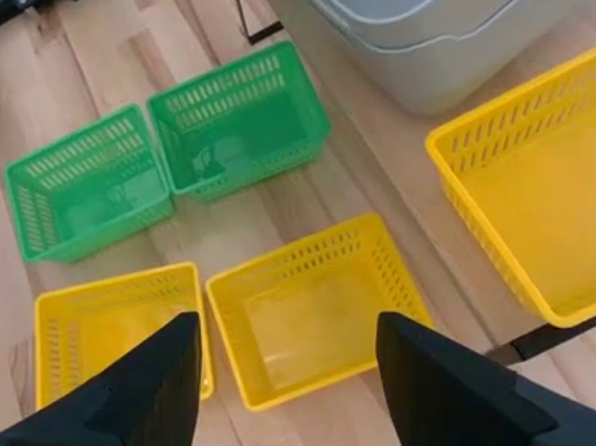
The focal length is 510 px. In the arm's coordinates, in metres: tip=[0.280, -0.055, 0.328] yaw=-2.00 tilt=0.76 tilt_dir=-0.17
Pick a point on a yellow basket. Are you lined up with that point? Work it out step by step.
Yellow basket: pixel (592, 165)
Where the gripper would land, going straight down: (357, 410)
Error right in the picture: about 0.152 m
Error up in the picture: about 0.129 m
Picture right, in the arm's axes = (cos(yaw), sin(yaw)) = (cos(-2.00), sin(-2.00)) = (-0.416, -0.909)
Picture up, in the arm's axes = (-sin(yaw), cos(yaw)) = (0.909, -0.416)
Move = error right * picture right + error up * picture up = 0.152 * (-0.416, -0.909) + 0.129 * (0.909, -0.416) = (0.054, -0.192) m
New position = tip + move = (0.280, -0.055) + (0.054, -0.192) = (0.334, -0.247) m
Length of the move = sqrt(0.054^2 + (-0.192)^2) = 0.199 m
Lined up (within 0.02 m)? 0.199 >= 0.02, so no
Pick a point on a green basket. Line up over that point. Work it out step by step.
Green basket: pixel (243, 125)
Where the gripper would land, going straight down: (357, 410)
Error right in the picture: about -0.095 m
Error up in the picture: about 0.284 m
Picture right, in the arm's axes = (cos(yaw), sin(yaw)) = (cos(-2.00), sin(-2.00)) = (-0.416, -0.909)
Picture up, in the arm's axes = (-sin(yaw), cos(yaw)) = (0.909, -0.416)
Move = error right * picture right + error up * picture up = -0.095 * (-0.416, -0.909) + 0.284 * (0.909, -0.416) = (0.298, -0.032) m
New position = tip + move = (0.280, -0.055) + (0.298, -0.032) = (0.578, -0.087) m
Length of the move = sqrt(0.298^2 + (-0.032)^2) = 0.300 m
Lined up already (within 0.02 m)? 0.300 >= 0.02, so no
